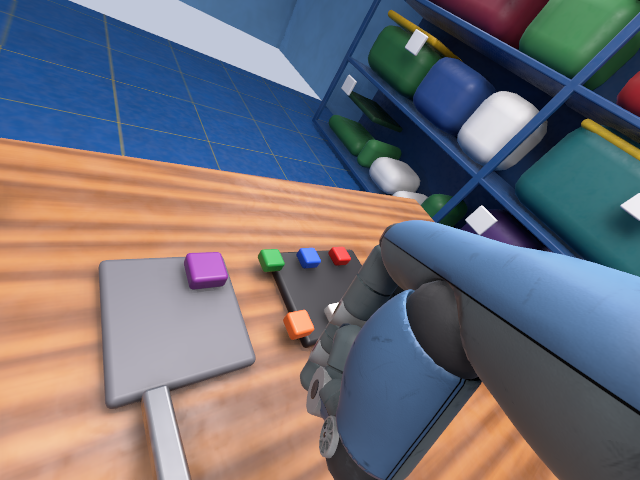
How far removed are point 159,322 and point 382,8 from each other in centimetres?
443.0

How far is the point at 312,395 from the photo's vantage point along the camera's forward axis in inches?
7.36

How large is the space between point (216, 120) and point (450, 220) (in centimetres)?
218.6

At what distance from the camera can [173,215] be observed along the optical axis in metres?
0.49

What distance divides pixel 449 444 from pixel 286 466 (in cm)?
28.2

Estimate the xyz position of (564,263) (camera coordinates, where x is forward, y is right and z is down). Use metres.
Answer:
(0.084, 0.072, 0.007)

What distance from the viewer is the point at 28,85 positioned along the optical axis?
1.61 metres

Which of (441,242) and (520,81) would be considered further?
(520,81)

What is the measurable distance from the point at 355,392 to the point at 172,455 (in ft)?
0.73

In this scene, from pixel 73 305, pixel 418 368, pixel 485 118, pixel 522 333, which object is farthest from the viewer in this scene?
pixel 485 118

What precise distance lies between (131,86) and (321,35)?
3.36 metres

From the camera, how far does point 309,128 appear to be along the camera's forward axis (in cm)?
334.0

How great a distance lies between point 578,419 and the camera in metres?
0.06

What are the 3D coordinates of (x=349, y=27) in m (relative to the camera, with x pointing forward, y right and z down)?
(3.944, 0.407, -2.930)

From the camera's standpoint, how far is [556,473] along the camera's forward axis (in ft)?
0.23

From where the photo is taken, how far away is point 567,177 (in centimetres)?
171.1

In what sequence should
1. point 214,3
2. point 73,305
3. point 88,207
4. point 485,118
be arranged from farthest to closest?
point 214,3 > point 485,118 > point 88,207 > point 73,305

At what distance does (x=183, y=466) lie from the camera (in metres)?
0.24

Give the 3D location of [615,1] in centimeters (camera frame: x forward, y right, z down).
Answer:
(156.1, 161.3, -130.2)

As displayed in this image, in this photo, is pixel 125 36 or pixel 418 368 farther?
pixel 125 36

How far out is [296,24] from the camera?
16.084ft

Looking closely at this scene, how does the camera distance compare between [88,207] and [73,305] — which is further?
[88,207]

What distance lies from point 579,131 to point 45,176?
2.39 m
